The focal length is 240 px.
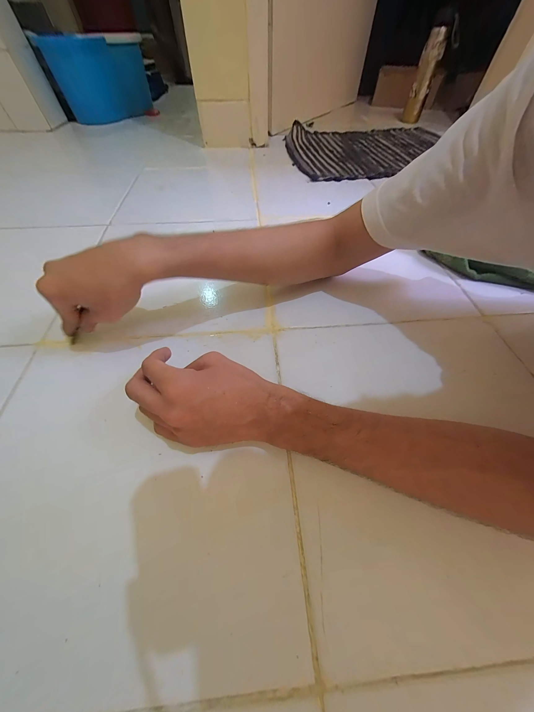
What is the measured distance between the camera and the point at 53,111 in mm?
859

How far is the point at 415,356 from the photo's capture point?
0.298 metres

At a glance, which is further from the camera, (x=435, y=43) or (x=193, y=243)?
(x=435, y=43)

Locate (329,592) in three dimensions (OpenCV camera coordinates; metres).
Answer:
(0.047, 0.178, 0.177)

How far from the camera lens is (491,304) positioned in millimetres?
355

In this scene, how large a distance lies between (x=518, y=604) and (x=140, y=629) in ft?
0.907

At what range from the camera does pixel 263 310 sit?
34.0 cm

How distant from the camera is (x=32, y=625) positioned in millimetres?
166

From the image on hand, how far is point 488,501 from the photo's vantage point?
17.0 cm

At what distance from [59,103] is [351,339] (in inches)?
54.74

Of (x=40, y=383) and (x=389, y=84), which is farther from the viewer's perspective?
(x=389, y=84)

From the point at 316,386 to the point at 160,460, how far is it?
178 mm

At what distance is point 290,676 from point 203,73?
110.6cm

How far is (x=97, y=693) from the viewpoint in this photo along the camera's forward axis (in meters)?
0.148

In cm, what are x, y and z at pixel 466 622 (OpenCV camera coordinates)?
(14.2, 19.0, 16.8)

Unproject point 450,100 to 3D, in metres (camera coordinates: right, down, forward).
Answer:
(0.808, -1.122, 1.038)

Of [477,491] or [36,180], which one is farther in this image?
[36,180]

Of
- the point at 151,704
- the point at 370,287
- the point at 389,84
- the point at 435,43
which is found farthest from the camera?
the point at 389,84

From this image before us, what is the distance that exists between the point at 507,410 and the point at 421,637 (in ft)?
0.767

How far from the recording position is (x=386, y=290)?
373 millimetres

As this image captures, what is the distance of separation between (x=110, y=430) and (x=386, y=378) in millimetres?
316

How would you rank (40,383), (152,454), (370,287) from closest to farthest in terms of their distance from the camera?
1. (152,454)
2. (40,383)
3. (370,287)

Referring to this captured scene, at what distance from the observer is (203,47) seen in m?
0.593
